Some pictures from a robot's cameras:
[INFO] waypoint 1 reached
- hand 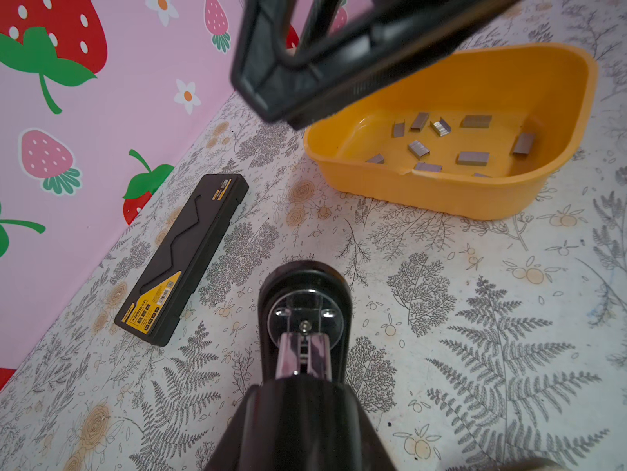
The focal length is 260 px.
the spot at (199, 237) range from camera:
359 mm
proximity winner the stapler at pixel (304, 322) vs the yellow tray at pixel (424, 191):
the stapler
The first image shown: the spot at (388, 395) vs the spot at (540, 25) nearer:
the spot at (388, 395)
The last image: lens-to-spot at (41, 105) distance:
400 mm
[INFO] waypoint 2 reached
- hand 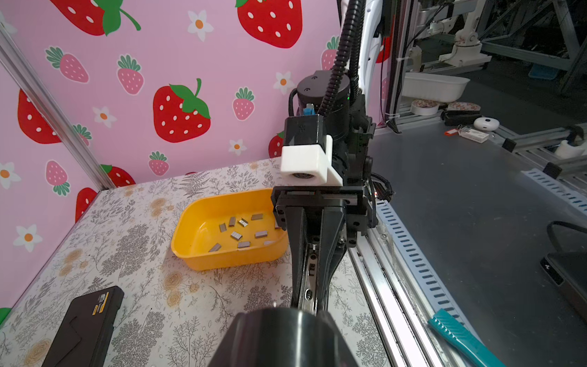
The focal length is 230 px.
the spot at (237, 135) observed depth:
781 mm
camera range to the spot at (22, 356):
387 mm
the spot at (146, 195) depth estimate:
705 mm
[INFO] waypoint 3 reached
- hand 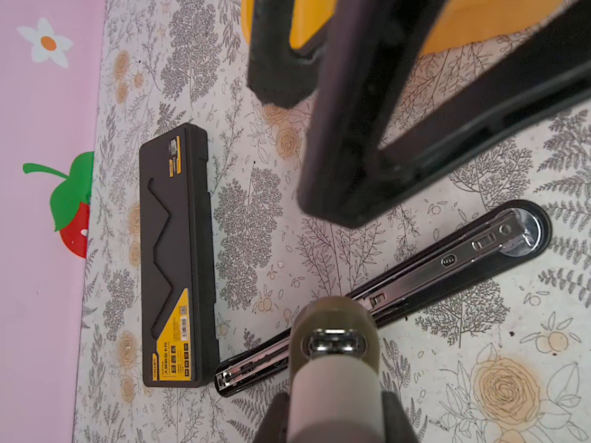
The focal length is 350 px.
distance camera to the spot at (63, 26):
562 mm
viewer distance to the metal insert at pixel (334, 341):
100 mm
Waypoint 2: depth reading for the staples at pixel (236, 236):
532 mm
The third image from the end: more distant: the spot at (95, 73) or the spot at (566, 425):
the spot at (95, 73)
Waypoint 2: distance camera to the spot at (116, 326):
412 mm
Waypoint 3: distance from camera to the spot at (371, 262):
276 mm
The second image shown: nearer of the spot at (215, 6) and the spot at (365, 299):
the spot at (365, 299)
